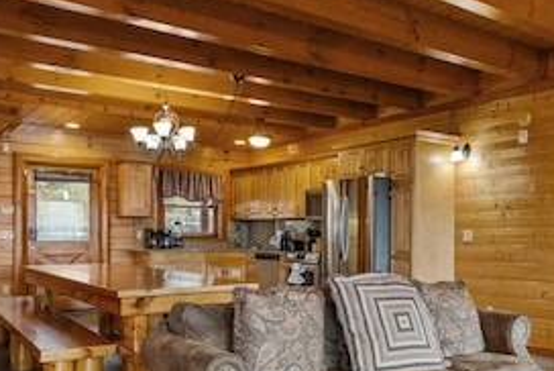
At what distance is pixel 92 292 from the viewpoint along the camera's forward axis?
171 inches

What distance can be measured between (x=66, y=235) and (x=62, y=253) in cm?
27

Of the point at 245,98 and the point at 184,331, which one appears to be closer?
the point at 184,331

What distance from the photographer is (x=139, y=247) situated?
917 centimetres

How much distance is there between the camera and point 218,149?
10.0 metres

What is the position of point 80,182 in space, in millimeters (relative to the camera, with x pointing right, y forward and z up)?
(-2763, 9067, -2)

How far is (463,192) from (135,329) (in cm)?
384

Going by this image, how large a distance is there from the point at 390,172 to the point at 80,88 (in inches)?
129

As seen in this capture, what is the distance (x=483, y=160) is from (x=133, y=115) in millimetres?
4136

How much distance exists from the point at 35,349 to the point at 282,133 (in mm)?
5718

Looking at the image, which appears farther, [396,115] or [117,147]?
[117,147]

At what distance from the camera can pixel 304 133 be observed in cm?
889

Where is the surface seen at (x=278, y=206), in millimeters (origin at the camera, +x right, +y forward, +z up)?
(55, 9079, -349)

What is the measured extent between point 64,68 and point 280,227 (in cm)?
477

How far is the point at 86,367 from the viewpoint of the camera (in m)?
4.06

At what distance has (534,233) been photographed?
548 centimetres

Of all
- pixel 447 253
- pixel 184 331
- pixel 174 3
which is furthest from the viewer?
pixel 447 253

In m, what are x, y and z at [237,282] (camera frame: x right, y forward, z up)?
(-0.29, 4.68, -0.77)

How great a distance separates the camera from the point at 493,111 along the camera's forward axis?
610 centimetres

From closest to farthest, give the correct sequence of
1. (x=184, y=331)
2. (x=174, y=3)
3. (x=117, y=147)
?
(x=184, y=331) → (x=174, y=3) → (x=117, y=147)

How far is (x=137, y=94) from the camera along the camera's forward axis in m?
6.85

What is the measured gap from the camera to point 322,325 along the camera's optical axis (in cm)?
308

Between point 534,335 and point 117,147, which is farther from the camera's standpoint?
point 117,147
